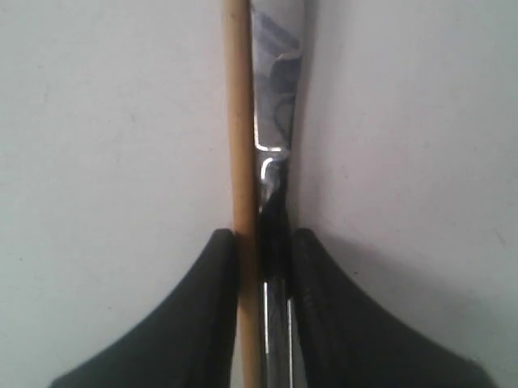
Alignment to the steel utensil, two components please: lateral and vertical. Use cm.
0.7 to the right, 5.9 up
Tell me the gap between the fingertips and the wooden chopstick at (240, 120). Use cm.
4.9
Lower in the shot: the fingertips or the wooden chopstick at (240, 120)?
the fingertips
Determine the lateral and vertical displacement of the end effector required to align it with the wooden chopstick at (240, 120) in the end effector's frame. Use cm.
0.4 to the left, 4.8 up
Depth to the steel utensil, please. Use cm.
10.6
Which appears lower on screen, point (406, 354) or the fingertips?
point (406, 354)
